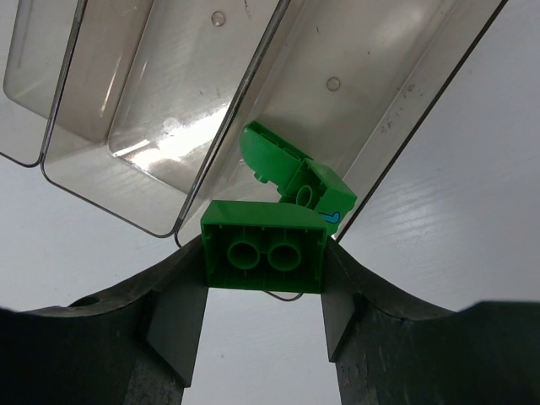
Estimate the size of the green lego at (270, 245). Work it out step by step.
Real span ≈ 4.5 cm
Edge pixels: (204, 242), (324, 249)
Span in pixels = √((324 - 204)² + (249 - 242)²) = 120 px
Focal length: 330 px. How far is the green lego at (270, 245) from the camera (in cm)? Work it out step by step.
Distance = focal length · real span / span in pixels = 330 · 4.5 / 120 = 12.4 cm
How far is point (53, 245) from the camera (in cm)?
26.1
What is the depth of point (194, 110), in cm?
21.6
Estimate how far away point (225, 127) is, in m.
0.217
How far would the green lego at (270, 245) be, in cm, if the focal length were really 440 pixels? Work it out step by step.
Distance = focal length · real span / span in pixels = 440 · 4.5 / 120 = 16.5 cm
